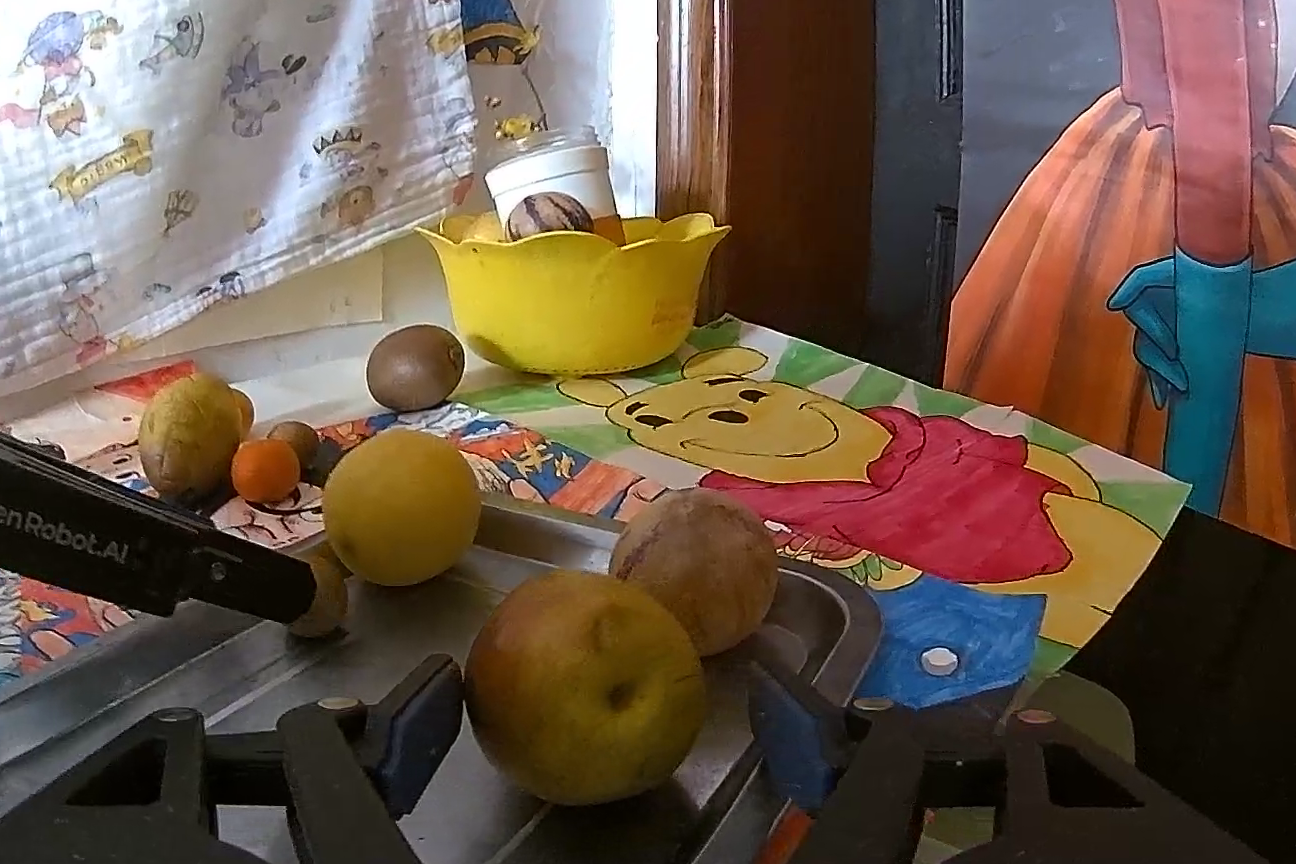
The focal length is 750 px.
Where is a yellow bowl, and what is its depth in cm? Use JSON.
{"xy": [555, 300], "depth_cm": 43.6}
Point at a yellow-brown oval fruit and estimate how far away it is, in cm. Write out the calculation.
Location: (694, 544)
Opposite edges: (643, 508), (764, 617)
Span in the image = sqrt((764 - 643)**2 + (617 - 508)**2) = 163 px
True span ~ 4.6 cm
Depth = focal length * true span / span in the image = 750 * 4.6 / 163 = 21.2 cm
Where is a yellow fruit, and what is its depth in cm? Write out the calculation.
Location: (399, 499)
Opposite edges: (333, 546), (470, 469)
Span in the image = sqrt((470 - 333)**2 + (546 - 469)**2) = 157 px
True span ~ 5.5 cm
Depth = focal length * true span / span in the image = 750 * 5.5 / 157 = 26.3 cm
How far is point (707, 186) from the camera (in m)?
0.563
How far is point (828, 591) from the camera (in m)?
0.217
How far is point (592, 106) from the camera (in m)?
0.607
